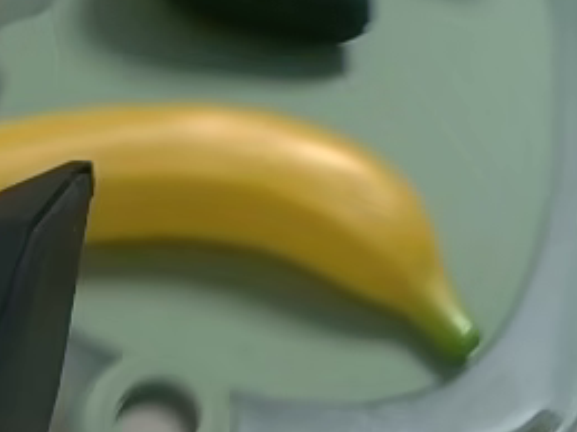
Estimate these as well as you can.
Do you think the spot at 246,254 or the spot at 70,221 is closer to the camera? Answer: the spot at 70,221
Estimate the camera's range to the spot at 87,90. (in centimetres) Answer: roughly 28.3 centimeters
the spot at 364,65 further from lens than the spot at 529,303
True or false? Answer: true
Give an estimate of the distance between the spot at 246,254 and the spot at 165,52. (in centimetres) Answer: roughly 9.3 centimeters
Between the spot at 87,90 and the spot at 529,303, what's the distance? (in centimetres) Answer: roughly 15.1 centimeters
how far away is the spot at 165,52 from the camera in this shot
(in centimetres) Answer: roughly 30.1 centimeters
